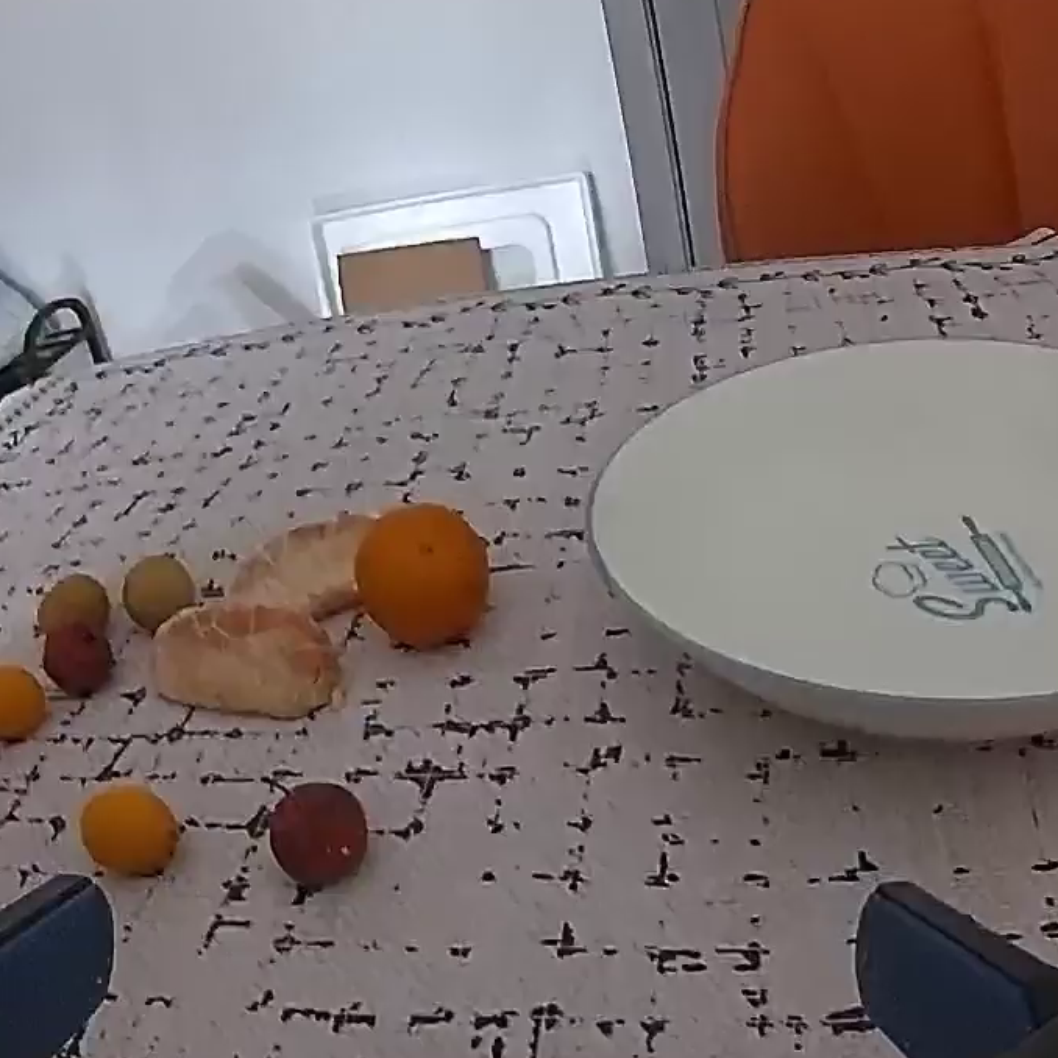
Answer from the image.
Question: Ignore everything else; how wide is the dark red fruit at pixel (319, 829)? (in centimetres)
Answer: 2.4 cm

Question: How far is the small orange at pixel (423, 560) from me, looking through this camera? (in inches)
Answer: 13.4 in

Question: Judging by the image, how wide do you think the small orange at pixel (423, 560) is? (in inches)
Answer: 1.6 in

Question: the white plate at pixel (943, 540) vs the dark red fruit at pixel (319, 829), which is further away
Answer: The white plate

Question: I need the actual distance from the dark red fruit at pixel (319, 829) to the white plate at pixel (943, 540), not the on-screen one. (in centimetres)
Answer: 20.4 cm

